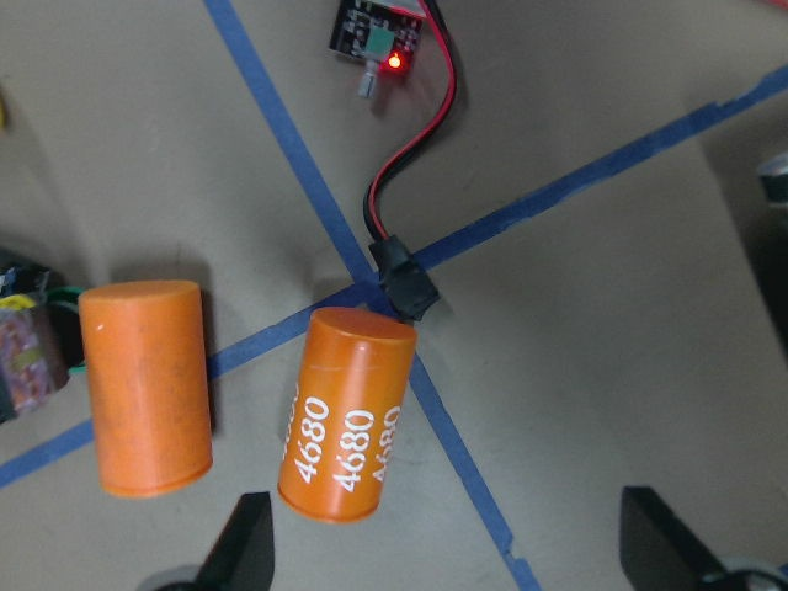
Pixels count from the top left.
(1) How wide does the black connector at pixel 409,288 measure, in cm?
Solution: 1.9 centimeters
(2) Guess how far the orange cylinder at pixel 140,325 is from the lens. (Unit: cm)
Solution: 22.2 centimeters
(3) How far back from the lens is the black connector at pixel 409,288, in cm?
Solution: 24.8 centimeters
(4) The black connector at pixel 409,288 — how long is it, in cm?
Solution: 3.7 centimeters
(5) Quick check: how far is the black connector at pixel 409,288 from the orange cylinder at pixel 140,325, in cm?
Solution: 10.9 centimeters
